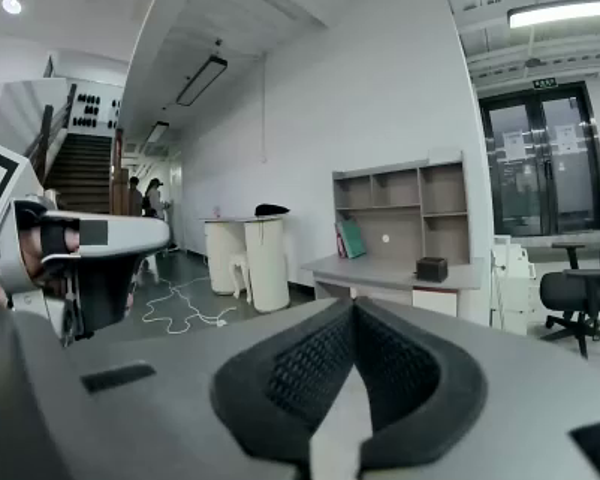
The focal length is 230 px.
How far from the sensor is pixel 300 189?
6.436ft

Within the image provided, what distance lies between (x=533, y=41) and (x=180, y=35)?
3969mm

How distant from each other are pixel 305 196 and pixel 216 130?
7.011ft

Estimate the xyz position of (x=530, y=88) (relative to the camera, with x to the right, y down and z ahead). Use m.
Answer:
(3.565, -2.236, 1.836)

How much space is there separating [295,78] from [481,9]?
200.1cm

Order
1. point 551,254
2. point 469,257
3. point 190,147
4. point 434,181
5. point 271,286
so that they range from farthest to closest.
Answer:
point 190,147 → point 551,254 → point 271,286 → point 434,181 → point 469,257

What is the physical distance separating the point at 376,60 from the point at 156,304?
2.765 m

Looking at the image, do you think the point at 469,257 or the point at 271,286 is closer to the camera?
the point at 469,257

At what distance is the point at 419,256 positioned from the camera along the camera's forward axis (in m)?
1.286

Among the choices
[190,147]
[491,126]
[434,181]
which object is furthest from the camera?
[190,147]

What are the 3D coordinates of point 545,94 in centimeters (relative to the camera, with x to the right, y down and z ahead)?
(373.4, -207.9, 169.3)

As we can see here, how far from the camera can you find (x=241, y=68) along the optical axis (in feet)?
7.911

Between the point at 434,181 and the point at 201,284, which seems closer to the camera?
the point at 434,181

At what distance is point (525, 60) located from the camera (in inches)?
49.78

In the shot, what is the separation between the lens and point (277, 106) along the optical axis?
205.2cm

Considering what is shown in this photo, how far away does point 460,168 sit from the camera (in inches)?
39.35

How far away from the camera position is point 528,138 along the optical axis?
211.8 centimetres

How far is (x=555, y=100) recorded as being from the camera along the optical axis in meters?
1.595

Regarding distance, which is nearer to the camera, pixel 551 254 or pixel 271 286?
pixel 271 286

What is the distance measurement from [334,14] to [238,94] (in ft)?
5.387

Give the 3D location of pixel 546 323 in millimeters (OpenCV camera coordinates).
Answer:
(1646, 724, 1015)

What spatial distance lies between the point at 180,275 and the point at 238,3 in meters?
3.092

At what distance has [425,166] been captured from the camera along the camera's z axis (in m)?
1.038
